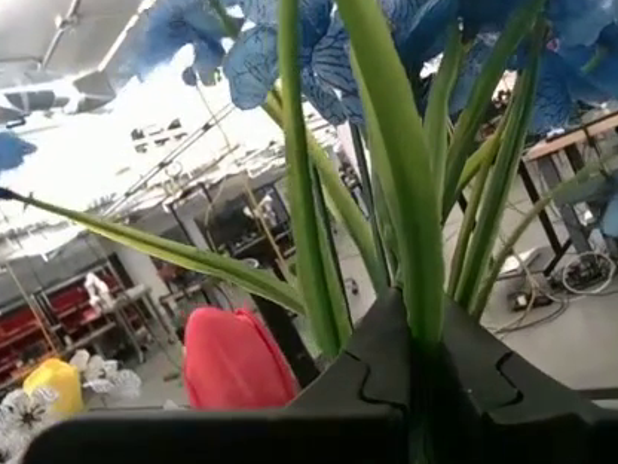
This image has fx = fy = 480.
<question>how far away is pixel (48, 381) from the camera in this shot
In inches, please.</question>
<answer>11.2</answer>
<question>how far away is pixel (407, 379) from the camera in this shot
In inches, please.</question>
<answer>2.6</answer>
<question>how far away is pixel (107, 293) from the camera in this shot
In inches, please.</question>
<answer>193.5</answer>
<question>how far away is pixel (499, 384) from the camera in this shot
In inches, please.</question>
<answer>2.4</answer>
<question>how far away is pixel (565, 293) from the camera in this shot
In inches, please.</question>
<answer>104.2</answer>
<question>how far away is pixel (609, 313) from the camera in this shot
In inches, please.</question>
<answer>86.3</answer>
